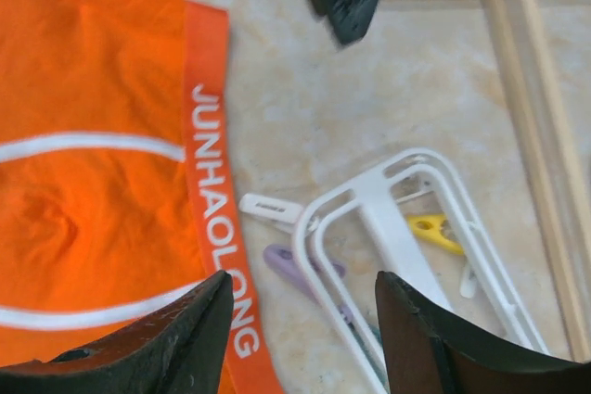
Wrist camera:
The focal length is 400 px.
(1) If the photo were rotated 180 degrees, which side of the underwear located at (80, 212) would the yellow clothespin located at (427, 224) be on, left or right?
Solution: Left
(2) Turned a quarter turn clockwise, would the yellow clothespin located at (427, 224) sit above the underwear located at (80, 212) in the picture?
Solution: No
